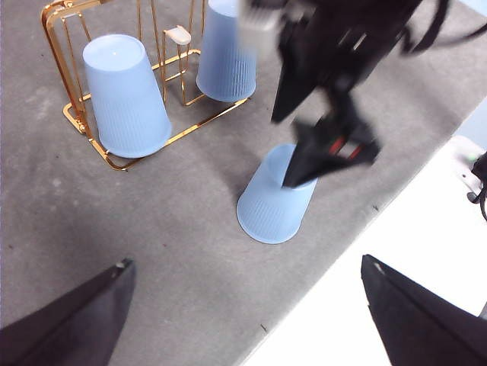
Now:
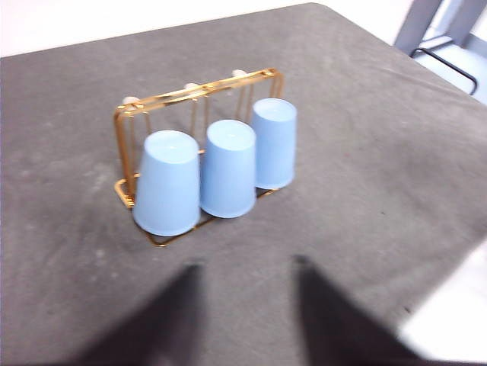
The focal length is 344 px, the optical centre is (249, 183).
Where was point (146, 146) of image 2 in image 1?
[84, 56]
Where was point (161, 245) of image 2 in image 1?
[123, 169]
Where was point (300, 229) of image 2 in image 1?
[269, 141]
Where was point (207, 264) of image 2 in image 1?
[174, 184]
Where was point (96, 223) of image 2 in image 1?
[47, 152]
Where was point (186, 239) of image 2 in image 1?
[150, 161]
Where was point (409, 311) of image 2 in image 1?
[378, 210]
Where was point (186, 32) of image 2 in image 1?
out of view
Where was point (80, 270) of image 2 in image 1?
[37, 201]
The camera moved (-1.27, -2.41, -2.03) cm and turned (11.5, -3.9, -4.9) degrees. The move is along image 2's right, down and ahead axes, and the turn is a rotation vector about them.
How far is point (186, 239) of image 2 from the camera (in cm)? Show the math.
Match in image 1: (150, 161)
Lens distortion: small
Corrected for the turn = (150, 161) rotated by (-11.5, 3.9, 4.9) degrees = (174, 223)
Shift in y = 223 − 239 = -16 px
Pixels from centre = 223 − 183 = 40 px
Depth = (focal length × move down − pixels from centre × move ahead) ÷ shift = (344 × (-2.41) − 40 × (-2.03)) ÷ (-16) = (-829.04 − (-81.2)) ÷ (-16) = -747.84 ÷ (-16) = 46.7 cm
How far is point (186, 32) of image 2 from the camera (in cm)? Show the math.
Match in image 1: out of view, so can't triangulate
Estimated depth ≈ 84.9 cm
